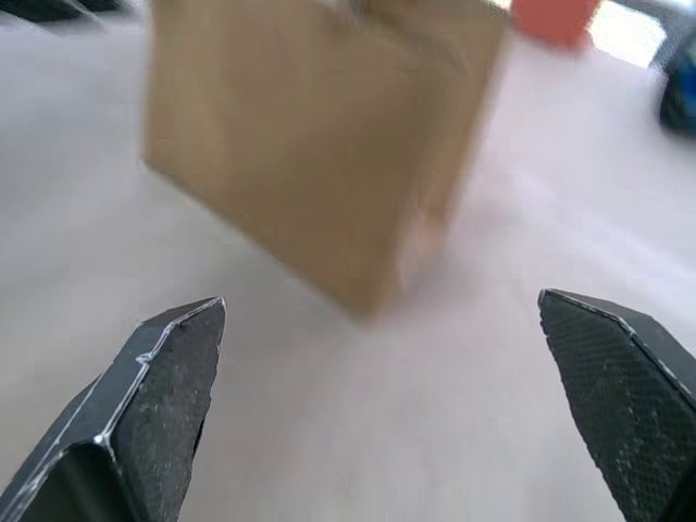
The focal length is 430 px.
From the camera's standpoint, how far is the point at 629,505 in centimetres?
7.0

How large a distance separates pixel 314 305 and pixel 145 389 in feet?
0.59

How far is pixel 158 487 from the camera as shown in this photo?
0.216 feet

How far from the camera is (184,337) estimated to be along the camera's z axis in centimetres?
7.8

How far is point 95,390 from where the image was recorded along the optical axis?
0.06 m

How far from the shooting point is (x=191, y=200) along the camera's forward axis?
28.7 cm

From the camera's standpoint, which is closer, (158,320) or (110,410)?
(110,410)

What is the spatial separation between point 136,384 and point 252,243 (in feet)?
0.69

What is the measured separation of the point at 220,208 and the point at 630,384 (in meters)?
0.25

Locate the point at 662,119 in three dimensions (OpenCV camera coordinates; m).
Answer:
(0.351, -0.155, 0.464)

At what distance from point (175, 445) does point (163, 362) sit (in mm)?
15

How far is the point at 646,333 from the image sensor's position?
70mm

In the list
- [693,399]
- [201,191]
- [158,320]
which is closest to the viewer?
[693,399]

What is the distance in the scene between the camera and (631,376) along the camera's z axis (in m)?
0.07

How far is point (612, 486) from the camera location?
0.246 ft

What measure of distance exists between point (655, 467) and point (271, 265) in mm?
217

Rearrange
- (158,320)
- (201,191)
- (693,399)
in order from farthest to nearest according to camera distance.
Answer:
1. (201,191)
2. (158,320)
3. (693,399)

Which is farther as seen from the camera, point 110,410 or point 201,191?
point 201,191

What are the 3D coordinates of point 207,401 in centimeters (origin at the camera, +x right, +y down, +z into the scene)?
(-2.8, 3.0, 9.0)

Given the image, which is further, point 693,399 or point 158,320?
point 158,320

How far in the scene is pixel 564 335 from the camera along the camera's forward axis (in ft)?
0.30

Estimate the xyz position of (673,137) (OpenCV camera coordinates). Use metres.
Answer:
(0.351, -0.130, 0.448)
